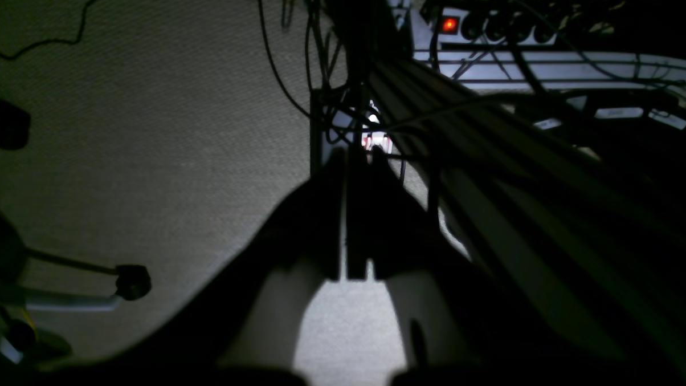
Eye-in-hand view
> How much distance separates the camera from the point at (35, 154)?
Its depth is about 62.8 centimetres.
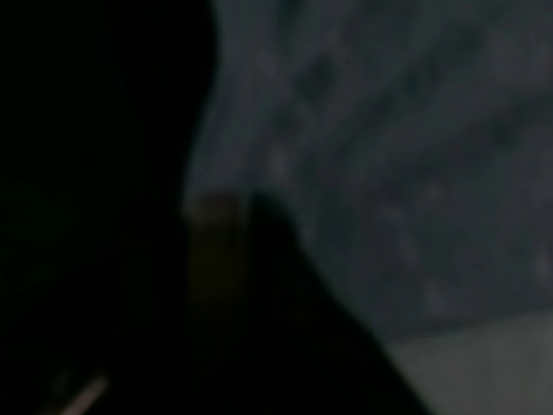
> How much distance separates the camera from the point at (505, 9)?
Its depth is about 18.4 centimetres.
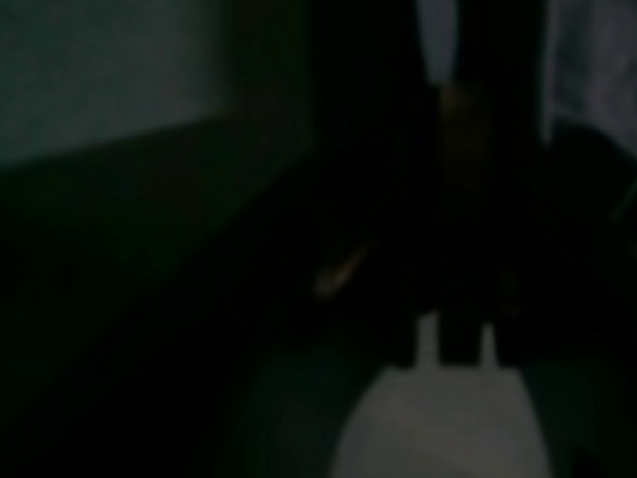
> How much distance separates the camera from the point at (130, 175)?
Its depth is about 9.4 centimetres.
